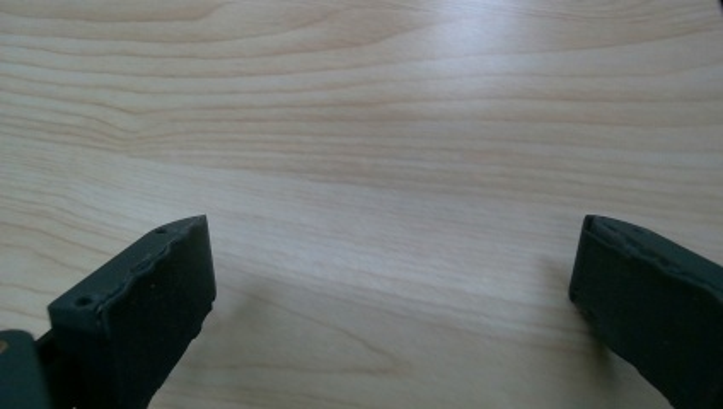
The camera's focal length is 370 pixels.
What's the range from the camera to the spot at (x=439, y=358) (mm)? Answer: 93mm
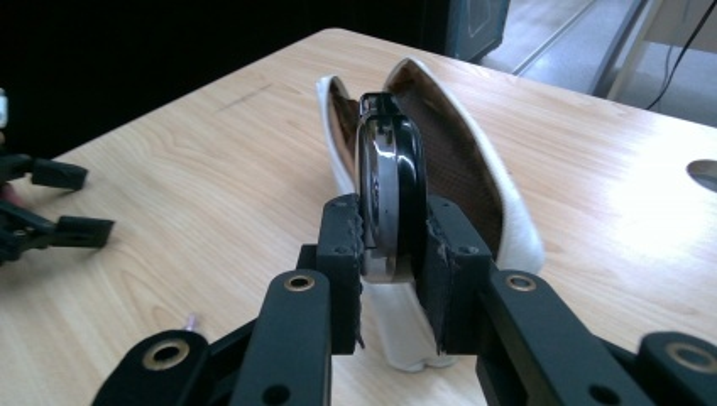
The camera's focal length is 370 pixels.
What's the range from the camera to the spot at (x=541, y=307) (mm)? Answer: 64mm
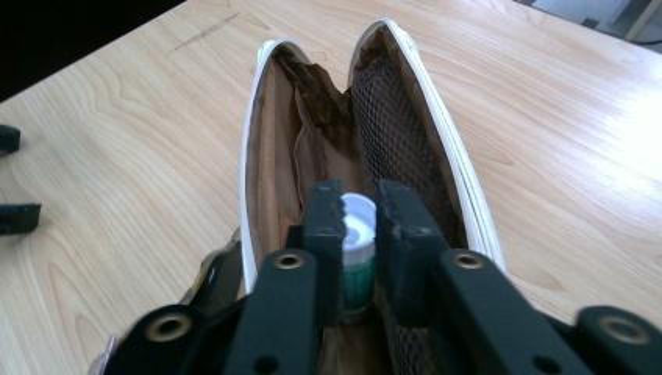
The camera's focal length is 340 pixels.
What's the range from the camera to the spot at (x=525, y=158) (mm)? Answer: 252mm
